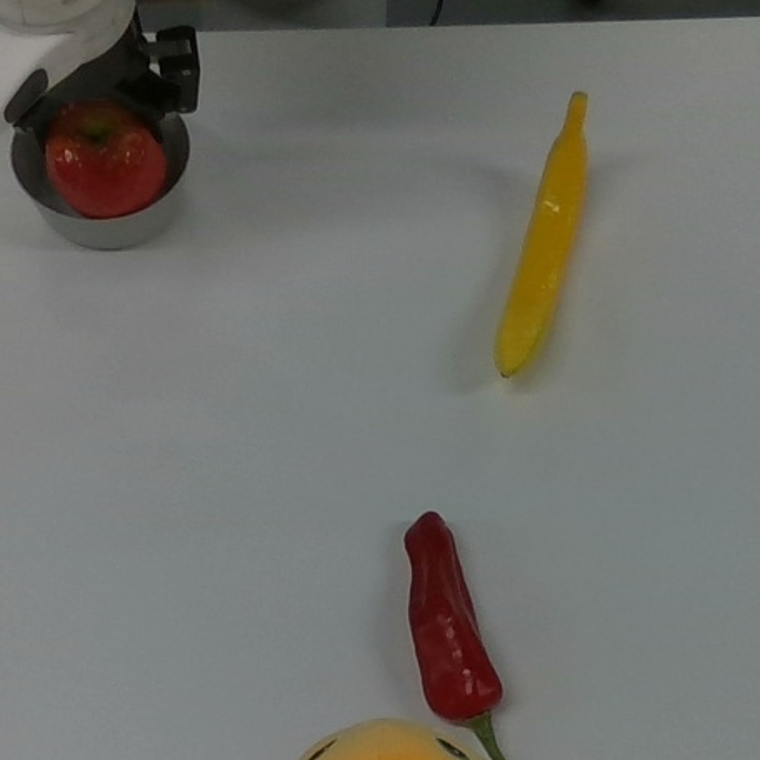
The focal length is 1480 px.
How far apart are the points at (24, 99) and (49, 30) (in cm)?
3.9
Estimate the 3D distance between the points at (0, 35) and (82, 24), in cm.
4.1
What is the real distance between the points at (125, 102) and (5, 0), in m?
0.170
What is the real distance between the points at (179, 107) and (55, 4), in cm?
19.5
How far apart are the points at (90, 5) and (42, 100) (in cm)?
14.9
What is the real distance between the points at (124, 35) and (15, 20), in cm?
8.6
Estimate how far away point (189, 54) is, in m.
0.875
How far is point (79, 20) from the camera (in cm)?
74.9
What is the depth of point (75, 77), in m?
0.817
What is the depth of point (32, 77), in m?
0.761
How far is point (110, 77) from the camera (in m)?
0.833
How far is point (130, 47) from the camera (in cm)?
83.4
